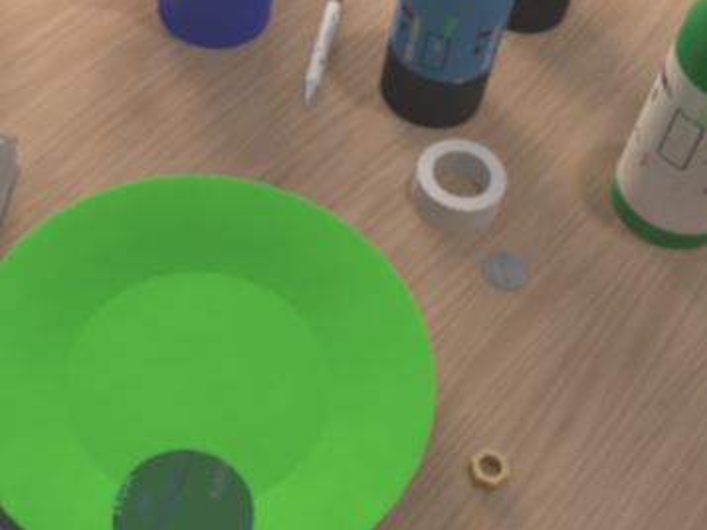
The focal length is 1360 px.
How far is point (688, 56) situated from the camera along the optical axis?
0.646 metres

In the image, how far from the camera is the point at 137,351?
653 millimetres

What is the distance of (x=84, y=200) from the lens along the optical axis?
67.5 centimetres

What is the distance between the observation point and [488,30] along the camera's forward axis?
704 millimetres

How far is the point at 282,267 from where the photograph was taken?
686mm
